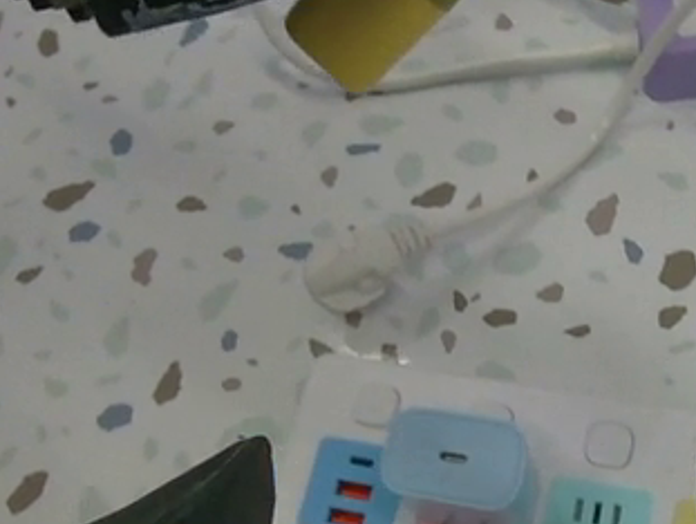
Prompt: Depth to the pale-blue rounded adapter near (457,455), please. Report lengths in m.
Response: Around 0.252 m

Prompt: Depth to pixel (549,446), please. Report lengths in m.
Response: Around 0.288 m

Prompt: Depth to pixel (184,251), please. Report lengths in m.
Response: Around 0.416 m

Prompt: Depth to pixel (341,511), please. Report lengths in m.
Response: Around 0.299 m

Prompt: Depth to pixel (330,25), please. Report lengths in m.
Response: Around 0.203 m

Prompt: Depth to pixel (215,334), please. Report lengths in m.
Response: Around 0.389 m

